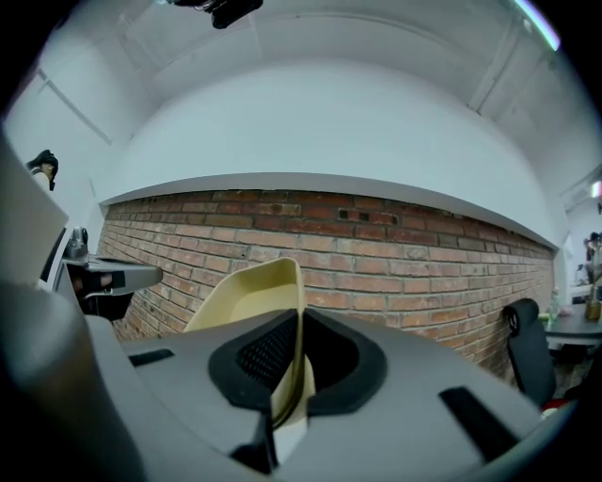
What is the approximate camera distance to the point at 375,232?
449 mm

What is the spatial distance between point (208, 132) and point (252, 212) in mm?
459

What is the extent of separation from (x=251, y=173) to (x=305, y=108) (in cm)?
39.1

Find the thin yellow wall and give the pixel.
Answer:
(300, 327)

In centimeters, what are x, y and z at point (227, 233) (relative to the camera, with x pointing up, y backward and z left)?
(2.0, -50.0, 27.8)

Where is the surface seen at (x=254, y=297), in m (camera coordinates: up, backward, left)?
(-0.078, -0.175, 0.062)

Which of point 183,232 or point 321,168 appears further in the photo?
point 183,232

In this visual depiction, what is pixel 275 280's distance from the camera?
0.585 feet

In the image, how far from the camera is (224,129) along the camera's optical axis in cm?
47.9

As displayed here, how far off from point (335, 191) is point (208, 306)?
0.448 meters

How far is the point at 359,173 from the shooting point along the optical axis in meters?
0.358

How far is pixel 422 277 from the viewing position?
1.285ft

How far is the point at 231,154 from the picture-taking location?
424mm

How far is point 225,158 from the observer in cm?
42.3

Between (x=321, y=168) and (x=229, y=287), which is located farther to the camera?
(x=321, y=168)

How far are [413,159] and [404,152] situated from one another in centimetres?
3.9

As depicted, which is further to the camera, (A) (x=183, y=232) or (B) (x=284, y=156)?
(A) (x=183, y=232)

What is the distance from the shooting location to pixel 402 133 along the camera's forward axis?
399mm
